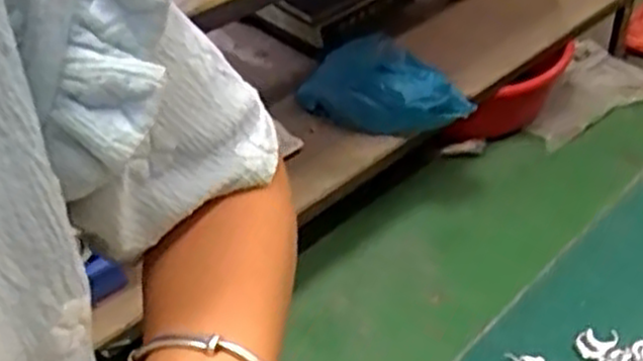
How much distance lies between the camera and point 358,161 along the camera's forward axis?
4.356 ft

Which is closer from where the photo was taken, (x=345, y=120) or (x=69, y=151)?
(x=69, y=151)

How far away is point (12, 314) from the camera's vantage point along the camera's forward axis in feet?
0.862

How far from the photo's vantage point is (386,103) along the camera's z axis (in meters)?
1.252

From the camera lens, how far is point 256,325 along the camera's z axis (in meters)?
0.336

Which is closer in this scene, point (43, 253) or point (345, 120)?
point (43, 253)

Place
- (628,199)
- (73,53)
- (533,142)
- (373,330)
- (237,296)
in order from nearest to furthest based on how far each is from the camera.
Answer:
(73,53)
(237,296)
(628,199)
(373,330)
(533,142)

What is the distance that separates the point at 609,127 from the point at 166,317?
4.730 feet

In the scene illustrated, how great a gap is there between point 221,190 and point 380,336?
88.4 cm

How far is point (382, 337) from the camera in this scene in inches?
46.69

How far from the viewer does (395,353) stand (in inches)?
45.28

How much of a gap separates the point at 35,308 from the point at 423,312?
3.077 ft

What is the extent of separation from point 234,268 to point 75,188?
0.085 metres

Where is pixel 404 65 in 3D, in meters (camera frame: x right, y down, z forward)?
(0.137, -0.190, 1.294)

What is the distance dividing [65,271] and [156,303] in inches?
3.09

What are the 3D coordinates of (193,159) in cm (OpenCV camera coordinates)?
(-5.4, -0.9, 33.8)

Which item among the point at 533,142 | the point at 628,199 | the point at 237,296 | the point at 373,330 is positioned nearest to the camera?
the point at 237,296

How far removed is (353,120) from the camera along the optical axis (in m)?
1.292

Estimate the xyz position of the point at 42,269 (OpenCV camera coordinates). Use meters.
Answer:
(-0.092, 0.030, 0.267)

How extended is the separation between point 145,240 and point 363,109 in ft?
3.138

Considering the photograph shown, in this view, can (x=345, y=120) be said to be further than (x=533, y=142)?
No

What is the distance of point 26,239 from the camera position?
0.258m

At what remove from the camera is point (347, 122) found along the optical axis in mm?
1303
